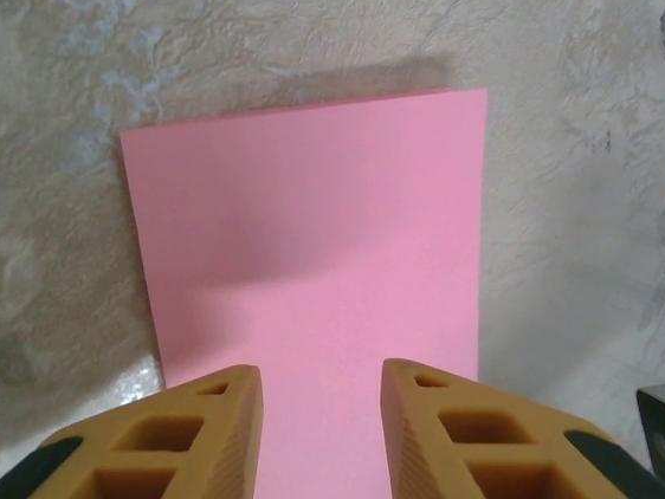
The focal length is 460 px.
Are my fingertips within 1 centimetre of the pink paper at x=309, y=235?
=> nope
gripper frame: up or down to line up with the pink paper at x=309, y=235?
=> up
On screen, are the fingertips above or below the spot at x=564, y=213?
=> below
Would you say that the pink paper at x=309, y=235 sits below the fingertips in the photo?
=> nope
